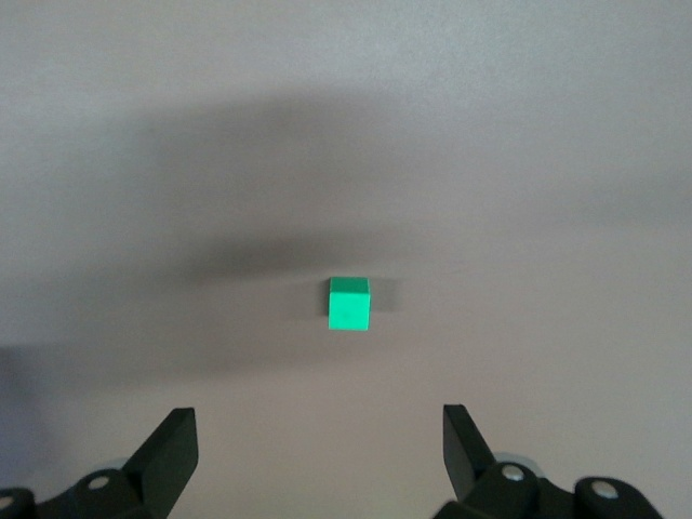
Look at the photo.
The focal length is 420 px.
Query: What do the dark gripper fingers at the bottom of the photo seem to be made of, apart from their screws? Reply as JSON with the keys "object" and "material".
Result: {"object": "gripper fingers", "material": "black plastic or metal"}
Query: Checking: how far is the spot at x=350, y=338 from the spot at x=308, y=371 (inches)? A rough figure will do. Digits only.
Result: 2
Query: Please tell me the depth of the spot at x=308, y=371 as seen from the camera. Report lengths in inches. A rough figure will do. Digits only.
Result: 17
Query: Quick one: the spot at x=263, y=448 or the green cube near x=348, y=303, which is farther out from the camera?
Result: spot at x=263, y=448
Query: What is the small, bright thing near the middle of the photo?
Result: A green cube
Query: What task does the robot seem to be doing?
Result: Probably reaching to pick up a block
